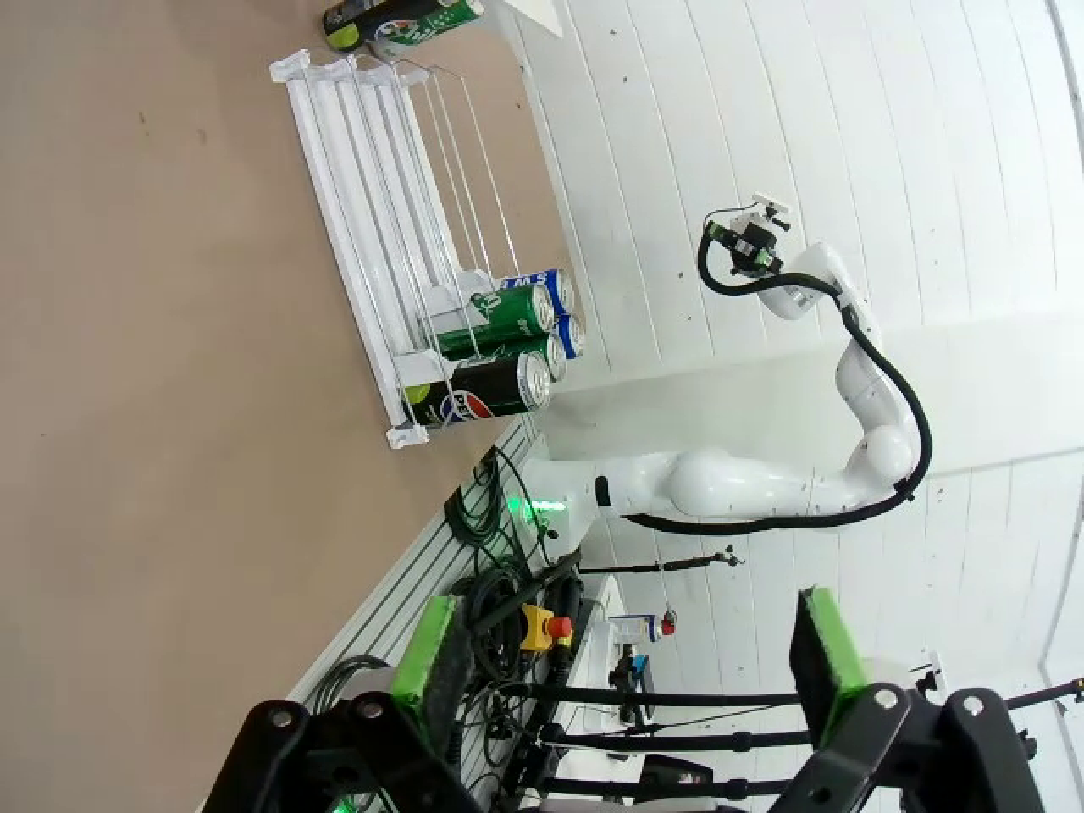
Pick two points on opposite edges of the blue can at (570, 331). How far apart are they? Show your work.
Actual size ~ 4.7 cm
Edges: (563, 315), (580, 354)
Size in the image = sqrt((580 - 563)**2 + (354 - 315)**2) = 43 px
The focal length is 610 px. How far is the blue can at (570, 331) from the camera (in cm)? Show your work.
Depth = focal length * actual size / size in the image = 610 * 4.7 / 43 = 66.7 cm
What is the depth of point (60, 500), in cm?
26.7
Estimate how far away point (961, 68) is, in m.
1.400
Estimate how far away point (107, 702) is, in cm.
26.6
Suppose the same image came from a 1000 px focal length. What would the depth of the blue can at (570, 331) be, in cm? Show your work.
Depth = focal length * actual size / size in the image = 1000 * 4.7 / 43 = 109.3 cm
